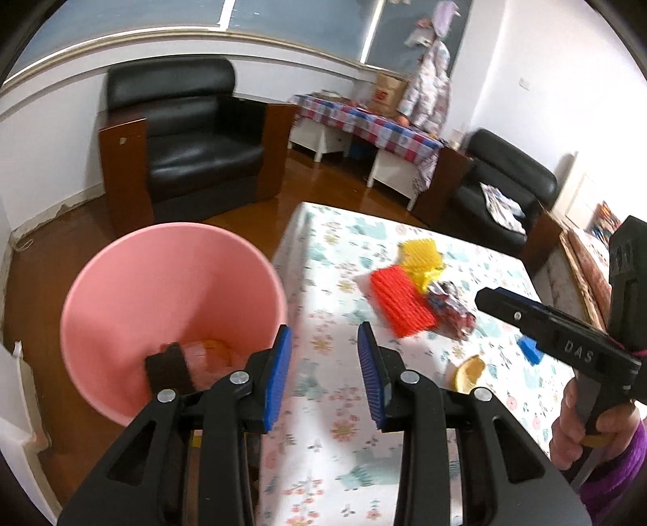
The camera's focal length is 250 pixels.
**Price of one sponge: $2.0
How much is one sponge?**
$2.0

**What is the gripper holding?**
Nothing

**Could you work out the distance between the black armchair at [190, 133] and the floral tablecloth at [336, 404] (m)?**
About 1.332 metres.

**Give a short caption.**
Hand-held grippers work around a cloth-covered table in a room with black armchairs.

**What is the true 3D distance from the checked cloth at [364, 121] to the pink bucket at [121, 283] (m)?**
About 1.726 metres.

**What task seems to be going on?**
Clearing items into a bin

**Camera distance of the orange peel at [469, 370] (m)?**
About 0.224 metres.

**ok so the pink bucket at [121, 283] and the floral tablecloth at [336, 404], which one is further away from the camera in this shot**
The pink bucket.

